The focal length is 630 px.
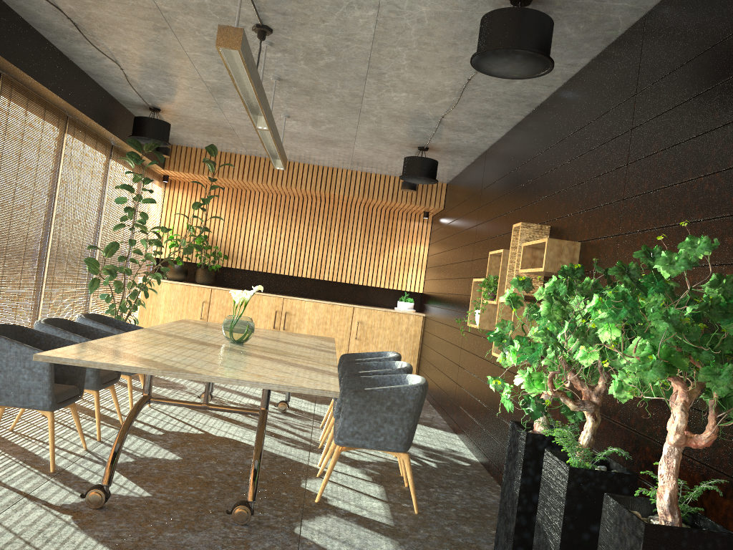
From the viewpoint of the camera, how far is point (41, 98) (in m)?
6.49

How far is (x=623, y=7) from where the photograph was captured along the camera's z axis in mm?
3919

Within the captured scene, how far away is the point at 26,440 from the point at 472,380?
14.4ft

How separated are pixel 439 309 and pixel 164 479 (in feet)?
19.0

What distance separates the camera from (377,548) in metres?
3.88

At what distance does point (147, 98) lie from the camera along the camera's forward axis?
300 inches

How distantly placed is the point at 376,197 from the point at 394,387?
627 centimetres

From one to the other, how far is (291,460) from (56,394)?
199 cm

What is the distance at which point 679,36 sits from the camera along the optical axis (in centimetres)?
348

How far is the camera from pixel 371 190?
34.5ft

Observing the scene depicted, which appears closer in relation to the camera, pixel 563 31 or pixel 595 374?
pixel 595 374

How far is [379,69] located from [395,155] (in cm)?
341

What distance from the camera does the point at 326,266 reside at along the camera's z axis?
11.6 meters

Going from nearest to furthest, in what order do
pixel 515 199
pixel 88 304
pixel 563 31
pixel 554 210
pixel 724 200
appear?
pixel 724 200, pixel 563 31, pixel 554 210, pixel 515 199, pixel 88 304

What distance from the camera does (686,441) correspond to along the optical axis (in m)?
2.29

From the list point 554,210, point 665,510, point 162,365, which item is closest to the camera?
point 665,510

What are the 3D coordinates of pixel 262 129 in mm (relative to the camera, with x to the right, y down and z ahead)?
(-953, -1327, 5810)

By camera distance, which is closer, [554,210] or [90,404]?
[554,210]

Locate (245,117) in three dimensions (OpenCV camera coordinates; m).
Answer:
(-1.50, -1.97, 7.90)

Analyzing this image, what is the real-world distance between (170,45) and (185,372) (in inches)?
130

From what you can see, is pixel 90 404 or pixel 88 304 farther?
pixel 88 304

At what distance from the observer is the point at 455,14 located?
14.2ft

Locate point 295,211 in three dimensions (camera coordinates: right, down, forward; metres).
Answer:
(-1.29, -1.16, 11.57)
